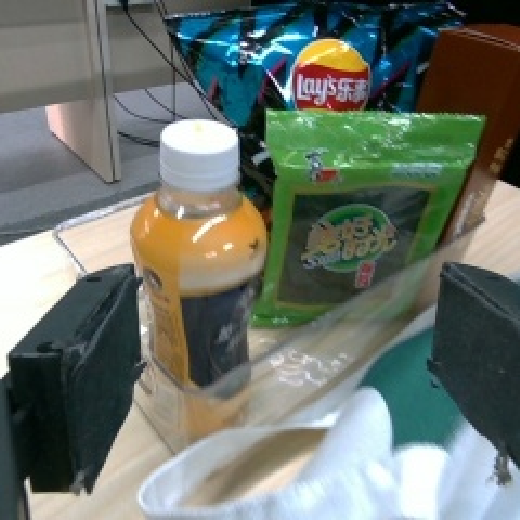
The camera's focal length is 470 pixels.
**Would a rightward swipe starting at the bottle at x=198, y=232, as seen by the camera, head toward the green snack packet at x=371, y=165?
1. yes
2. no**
1. yes

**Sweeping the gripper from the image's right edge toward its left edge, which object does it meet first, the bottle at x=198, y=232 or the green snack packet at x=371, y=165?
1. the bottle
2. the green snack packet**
2. the green snack packet

